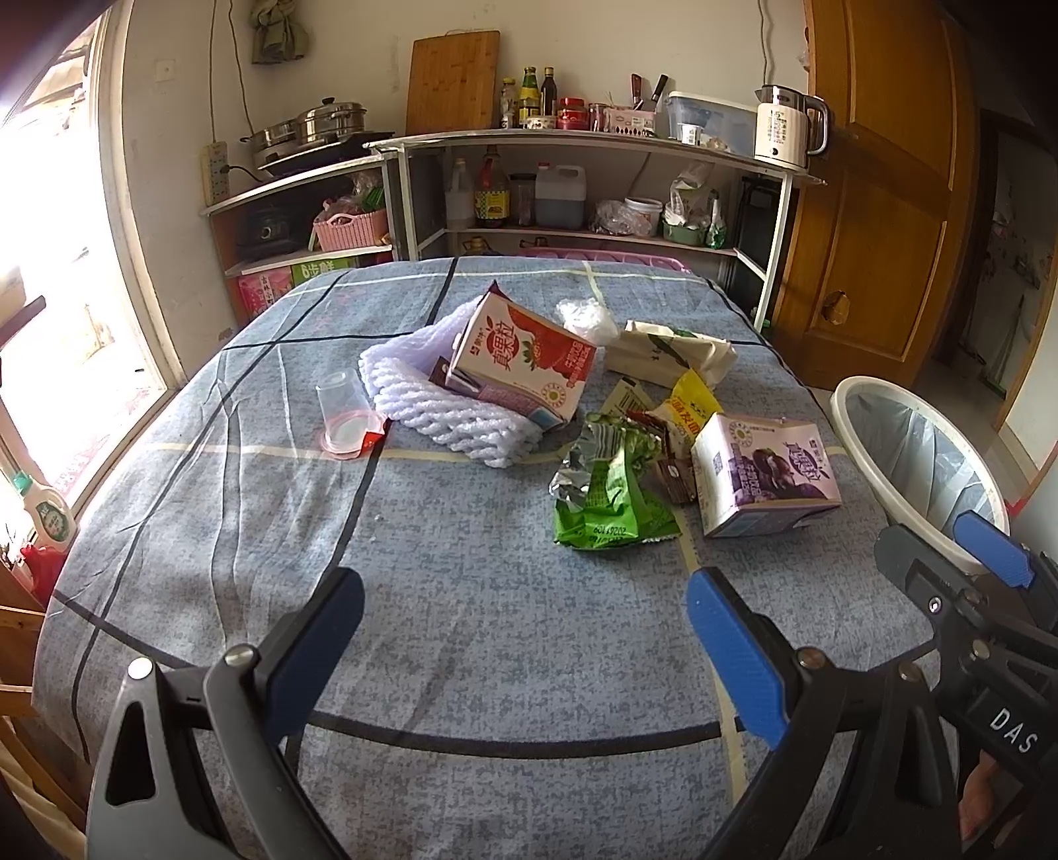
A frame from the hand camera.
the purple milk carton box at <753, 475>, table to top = 4.4 cm
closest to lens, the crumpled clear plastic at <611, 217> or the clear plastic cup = the clear plastic cup
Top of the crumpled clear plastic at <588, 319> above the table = 6.2 cm
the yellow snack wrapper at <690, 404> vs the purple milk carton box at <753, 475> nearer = the purple milk carton box
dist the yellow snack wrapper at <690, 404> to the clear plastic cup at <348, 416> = 21.3 cm
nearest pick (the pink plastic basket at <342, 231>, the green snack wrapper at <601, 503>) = the green snack wrapper
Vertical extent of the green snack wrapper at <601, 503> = 4.1 cm
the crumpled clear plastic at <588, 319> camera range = 22.2 cm
